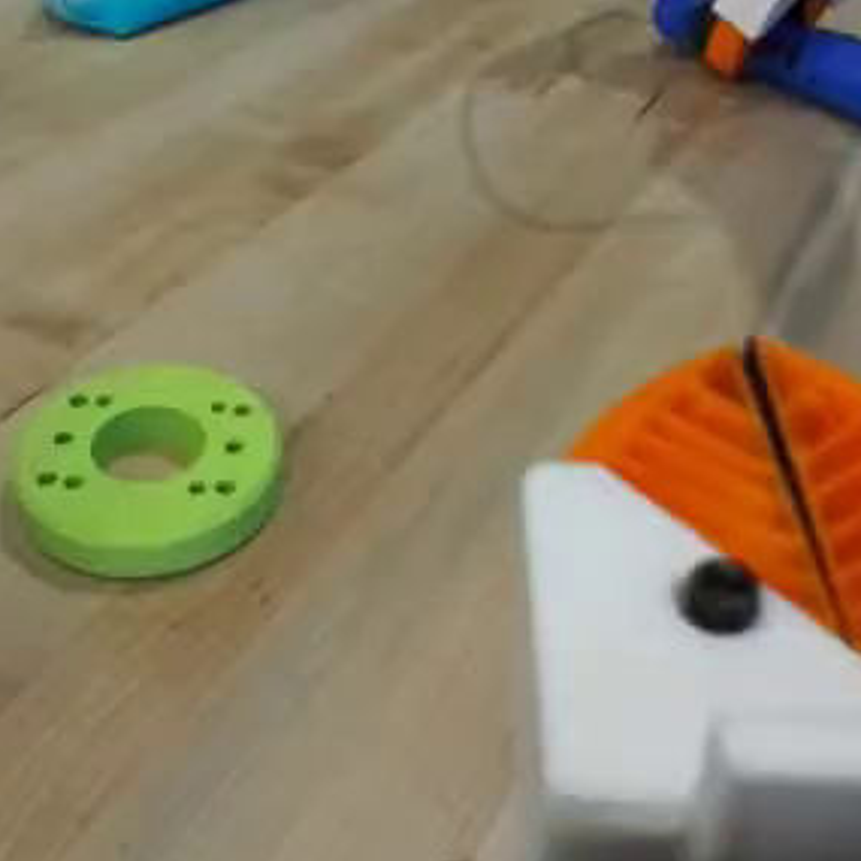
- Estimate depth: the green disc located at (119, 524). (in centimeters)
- 34.4 centimeters from the camera.
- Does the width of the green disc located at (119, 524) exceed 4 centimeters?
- yes
